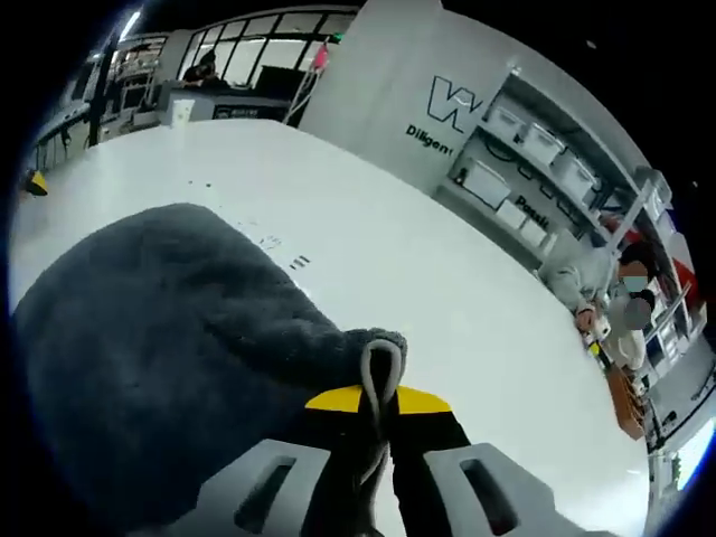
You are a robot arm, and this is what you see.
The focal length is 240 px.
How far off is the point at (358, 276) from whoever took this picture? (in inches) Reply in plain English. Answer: From the viewpoint of this photo, the point at (358, 276) is 10.6 inches away.
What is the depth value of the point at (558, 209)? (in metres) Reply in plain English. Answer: From the lens, the point at (558, 209) is about 1.773 metres away.
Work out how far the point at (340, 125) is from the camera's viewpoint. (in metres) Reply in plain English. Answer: The point at (340, 125) lies at roughly 2.093 metres from the camera.
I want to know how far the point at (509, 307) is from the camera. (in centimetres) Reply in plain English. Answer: The z-distance from the camera to the point at (509, 307) is 40.2 centimetres.
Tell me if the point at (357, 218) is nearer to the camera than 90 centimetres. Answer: Yes.
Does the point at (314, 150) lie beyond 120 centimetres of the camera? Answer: No.
